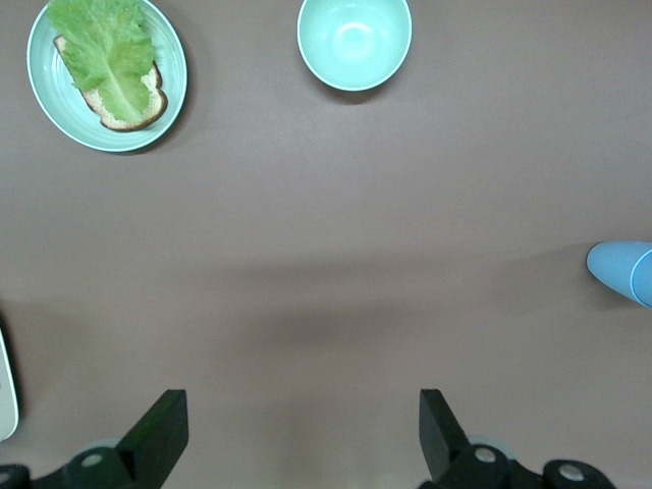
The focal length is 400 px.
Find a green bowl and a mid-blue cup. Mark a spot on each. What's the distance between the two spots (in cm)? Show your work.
Green bowl: pixel (354, 41), depth ≈ 50.8 cm
Mid-blue cup: pixel (621, 264), depth ≈ 49.7 cm
Difference across the image ≈ 44.6 cm
Depth difference = 50.8 − 49.7 = 1.1 cm
Total distance = √(difference across the image² + depth difference²) = √(44.6² + 1.1²) = 44.6 cm
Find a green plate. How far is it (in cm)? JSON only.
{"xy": [62, 102], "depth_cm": 51.6}
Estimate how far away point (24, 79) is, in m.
0.523
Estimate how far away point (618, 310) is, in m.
0.586
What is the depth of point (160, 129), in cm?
51.8
